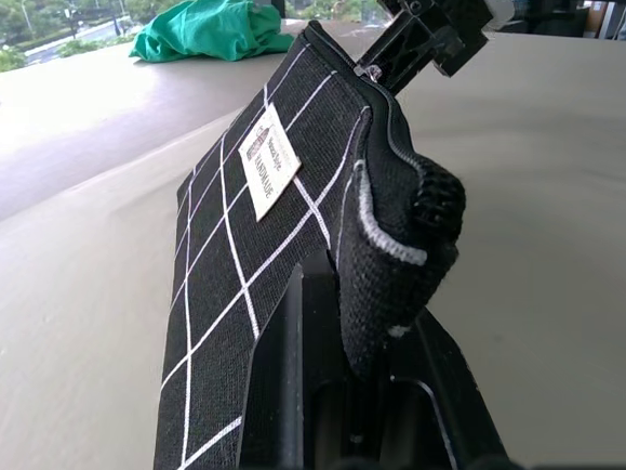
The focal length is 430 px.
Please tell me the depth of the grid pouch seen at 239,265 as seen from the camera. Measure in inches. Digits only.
5.8
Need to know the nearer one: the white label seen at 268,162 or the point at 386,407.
point at 386,407
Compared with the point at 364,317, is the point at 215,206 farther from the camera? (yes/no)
yes
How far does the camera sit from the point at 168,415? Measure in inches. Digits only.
5.0
